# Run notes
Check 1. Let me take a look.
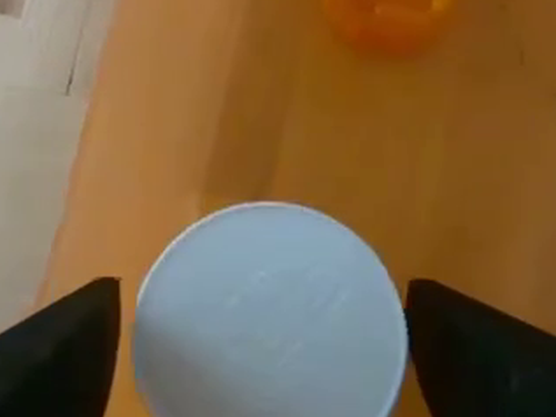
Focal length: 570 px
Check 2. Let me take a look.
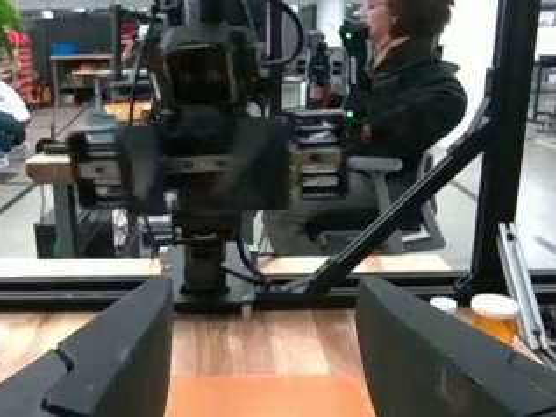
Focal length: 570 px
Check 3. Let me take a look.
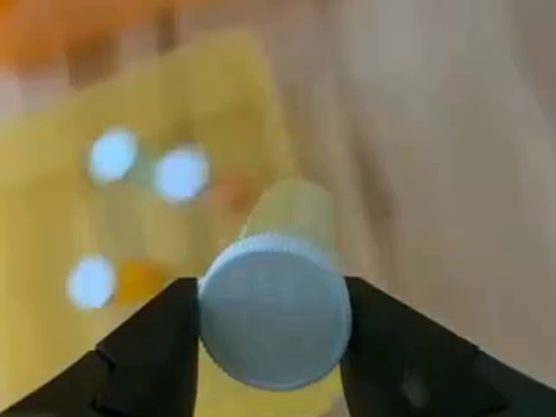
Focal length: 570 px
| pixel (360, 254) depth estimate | 0.319 metres. |
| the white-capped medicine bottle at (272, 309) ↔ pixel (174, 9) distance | 0.324 metres. |
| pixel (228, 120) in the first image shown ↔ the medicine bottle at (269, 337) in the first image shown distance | 0.094 metres. |
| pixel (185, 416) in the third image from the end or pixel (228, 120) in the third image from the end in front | Pixel (185, 416) in the third image from the end. |
